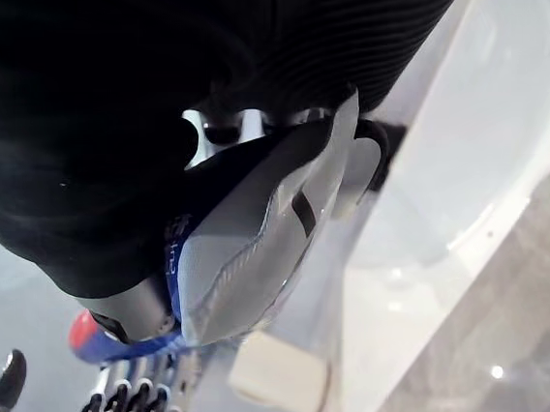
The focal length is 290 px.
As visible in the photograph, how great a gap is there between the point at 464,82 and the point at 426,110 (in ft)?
0.161

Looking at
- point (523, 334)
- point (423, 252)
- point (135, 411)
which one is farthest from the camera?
point (423, 252)

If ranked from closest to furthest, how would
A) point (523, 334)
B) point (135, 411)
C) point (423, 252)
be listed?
1. point (523, 334)
2. point (135, 411)
3. point (423, 252)

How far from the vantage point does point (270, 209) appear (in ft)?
0.239

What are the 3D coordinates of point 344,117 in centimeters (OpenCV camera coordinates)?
(1.9, -2.5, 8.4)

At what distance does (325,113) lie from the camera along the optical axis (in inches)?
3.37

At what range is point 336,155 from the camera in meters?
0.086

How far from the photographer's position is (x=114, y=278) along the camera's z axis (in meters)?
0.065

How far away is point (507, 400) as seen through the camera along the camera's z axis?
0.385 ft

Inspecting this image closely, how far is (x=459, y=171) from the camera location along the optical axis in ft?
1.355

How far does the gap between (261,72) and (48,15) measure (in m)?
0.045

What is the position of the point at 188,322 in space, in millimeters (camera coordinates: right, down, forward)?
(-21, 28, 70)

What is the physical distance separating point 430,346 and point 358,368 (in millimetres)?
219

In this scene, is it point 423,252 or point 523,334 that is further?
point 423,252

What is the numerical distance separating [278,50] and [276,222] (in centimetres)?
3.9

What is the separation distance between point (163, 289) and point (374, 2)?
78 millimetres

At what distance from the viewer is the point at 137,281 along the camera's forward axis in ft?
0.223

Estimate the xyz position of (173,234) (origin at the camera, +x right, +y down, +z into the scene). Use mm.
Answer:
(-24, 7, 67)

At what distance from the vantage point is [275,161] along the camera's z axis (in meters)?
0.078

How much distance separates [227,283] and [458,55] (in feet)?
1.432

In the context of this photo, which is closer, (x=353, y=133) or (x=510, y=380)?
(x=353, y=133)

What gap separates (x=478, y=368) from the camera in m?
0.116

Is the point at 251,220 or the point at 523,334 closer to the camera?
the point at 251,220
